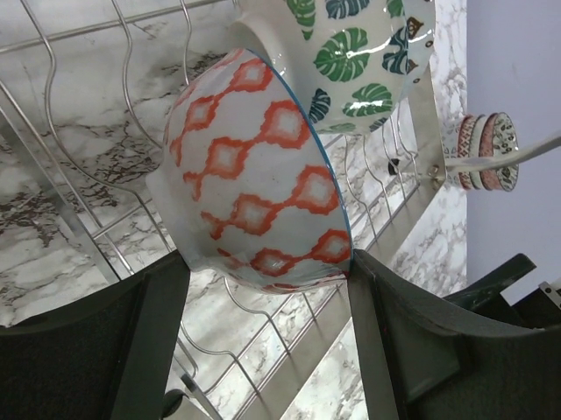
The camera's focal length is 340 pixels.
* **the green-leaf bowl located at (359, 44) z distance from camera (cm):** 16.0
* **nearer item, the spot at (220, 234) vs the spot at (514, 204):** spot at (220, 234)
* **camera depth of the small orange-patterned bowl located at (254, 175) (cm):** 11.1
* **the spot at (219, 281) or the spot at (360, 227) farther away:** spot at (360, 227)
* **dist the spot at (219, 281) to the green-leaf bowl located at (359, 44) (cm):** 19.7
* **nearer of the spot at (244, 150) and the spot at (445, 400):** spot at (445, 400)
* **estimated depth of the spot at (518, 225) (cm):** 70.8
